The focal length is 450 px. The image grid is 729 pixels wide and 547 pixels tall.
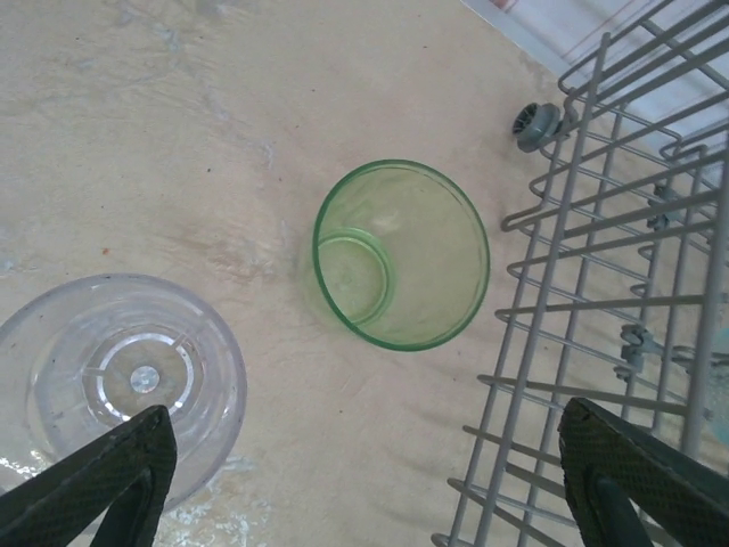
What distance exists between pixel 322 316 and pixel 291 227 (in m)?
0.06

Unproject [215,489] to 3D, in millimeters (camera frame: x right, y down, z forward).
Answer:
(-76, 116, 233)

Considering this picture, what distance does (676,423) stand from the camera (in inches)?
13.69

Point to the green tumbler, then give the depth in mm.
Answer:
(401, 254), 290 mm

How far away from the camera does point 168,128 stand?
25.3cm

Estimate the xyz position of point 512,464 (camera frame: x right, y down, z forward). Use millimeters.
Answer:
(98, 125, 284)

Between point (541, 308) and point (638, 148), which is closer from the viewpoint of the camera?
point (541, 308)

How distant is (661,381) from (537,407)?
0.310 ft

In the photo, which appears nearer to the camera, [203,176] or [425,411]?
[203,176]

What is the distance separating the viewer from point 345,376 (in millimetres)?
266

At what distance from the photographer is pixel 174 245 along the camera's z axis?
0.24 metres

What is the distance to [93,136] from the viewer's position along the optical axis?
9.40 inches

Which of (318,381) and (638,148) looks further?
(638,148)

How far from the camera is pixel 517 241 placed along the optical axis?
1.060 feet

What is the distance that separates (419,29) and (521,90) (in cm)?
9.3

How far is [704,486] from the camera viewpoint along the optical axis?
60 mm

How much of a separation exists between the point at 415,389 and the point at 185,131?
20.7 cm

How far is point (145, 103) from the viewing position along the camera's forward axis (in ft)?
0.82
